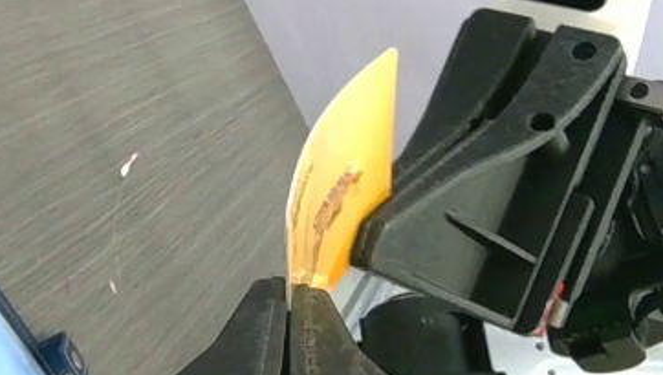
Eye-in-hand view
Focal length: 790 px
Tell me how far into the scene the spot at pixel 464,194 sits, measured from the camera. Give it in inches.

9.1 inches

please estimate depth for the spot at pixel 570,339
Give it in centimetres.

38.5 centimetres

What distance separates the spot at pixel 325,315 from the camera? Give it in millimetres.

123 millimetres

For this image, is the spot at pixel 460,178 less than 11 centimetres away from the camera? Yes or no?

no

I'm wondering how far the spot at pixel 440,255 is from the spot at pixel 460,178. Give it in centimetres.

2.3 centimetres

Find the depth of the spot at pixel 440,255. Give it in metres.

0.225 metres

